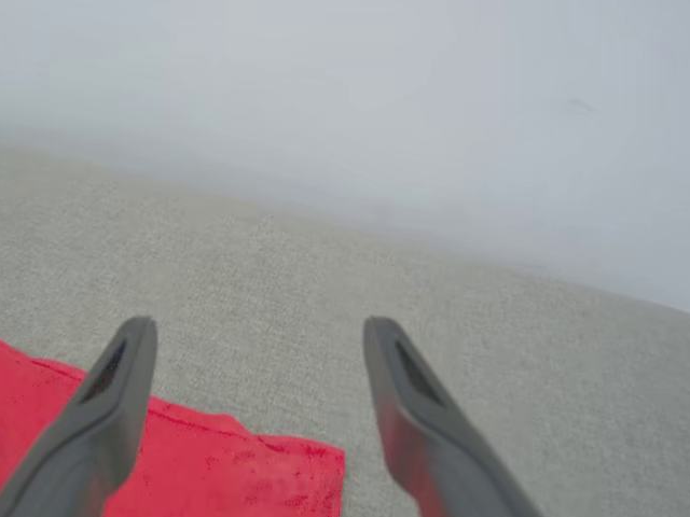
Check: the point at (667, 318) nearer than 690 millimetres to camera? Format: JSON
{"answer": true}
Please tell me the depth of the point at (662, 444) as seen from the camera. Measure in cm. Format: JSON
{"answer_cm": 31.5}
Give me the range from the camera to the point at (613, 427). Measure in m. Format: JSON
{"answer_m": 0.316}
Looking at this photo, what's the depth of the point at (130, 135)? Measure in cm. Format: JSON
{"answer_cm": 63.2}
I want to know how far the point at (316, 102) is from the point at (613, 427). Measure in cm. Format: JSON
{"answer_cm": 40.2}
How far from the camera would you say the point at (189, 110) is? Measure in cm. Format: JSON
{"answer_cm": 59.8}
